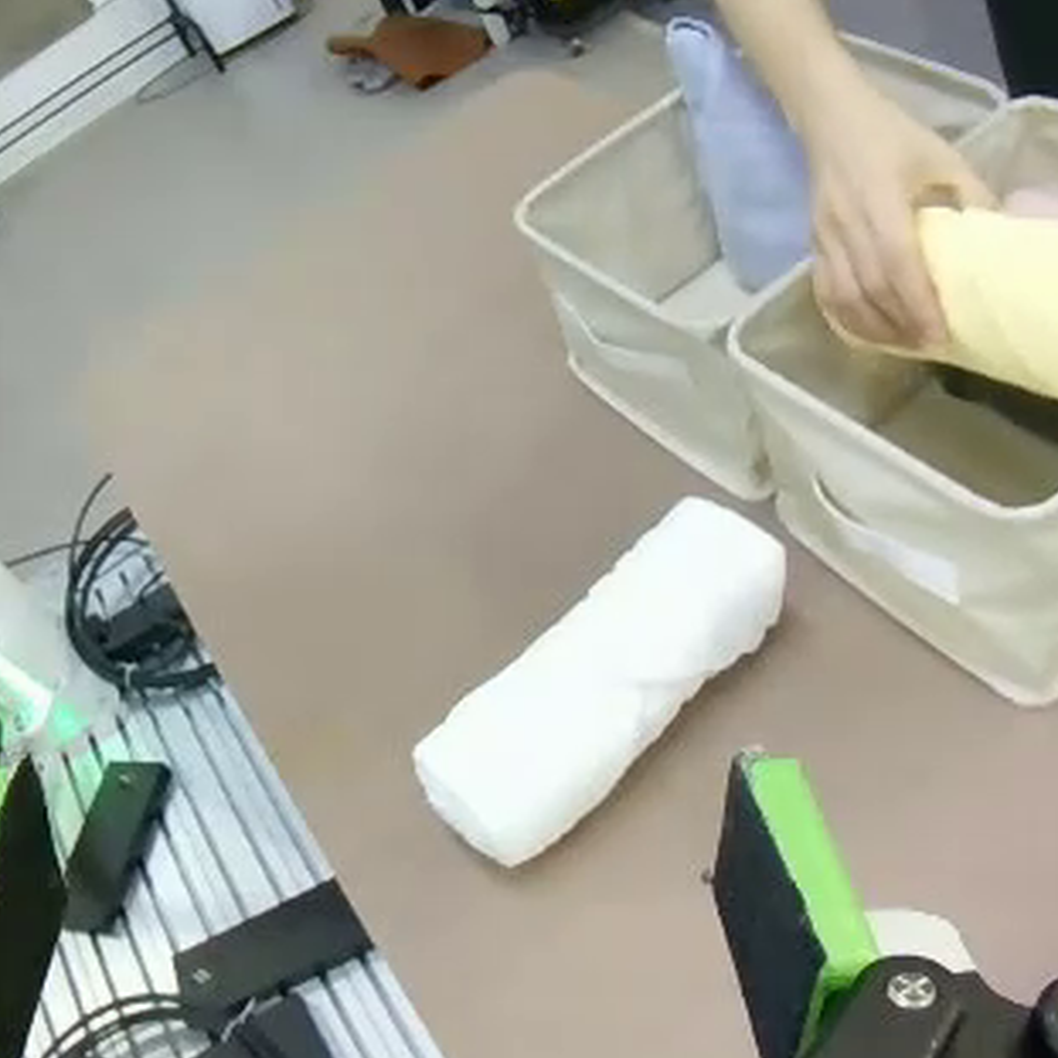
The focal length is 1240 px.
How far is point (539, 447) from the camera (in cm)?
84.8
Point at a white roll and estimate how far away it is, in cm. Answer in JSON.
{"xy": [539, 746], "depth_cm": 59.4}
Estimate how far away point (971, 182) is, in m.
0.57
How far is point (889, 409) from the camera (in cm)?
72.2
